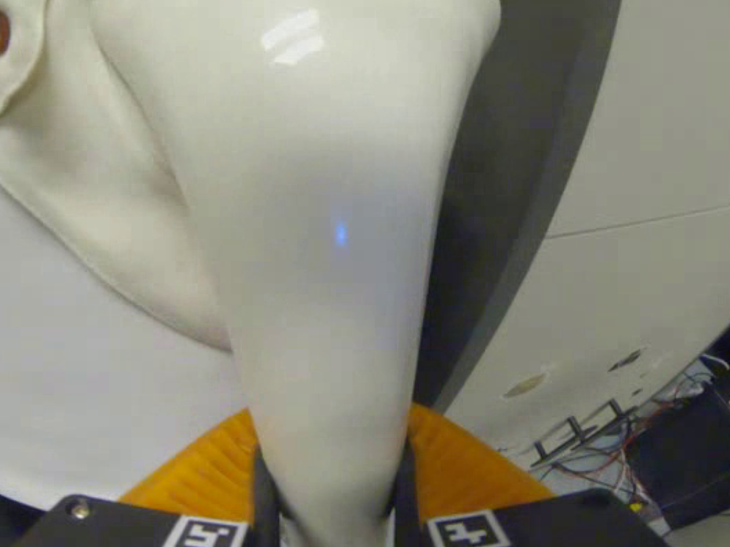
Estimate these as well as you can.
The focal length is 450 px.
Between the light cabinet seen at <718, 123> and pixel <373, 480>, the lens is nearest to pixel <373, 480>.
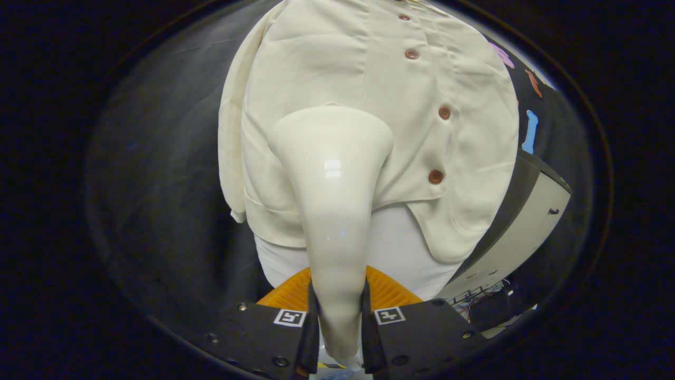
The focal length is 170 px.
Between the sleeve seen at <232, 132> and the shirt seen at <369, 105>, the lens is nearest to the shirt.
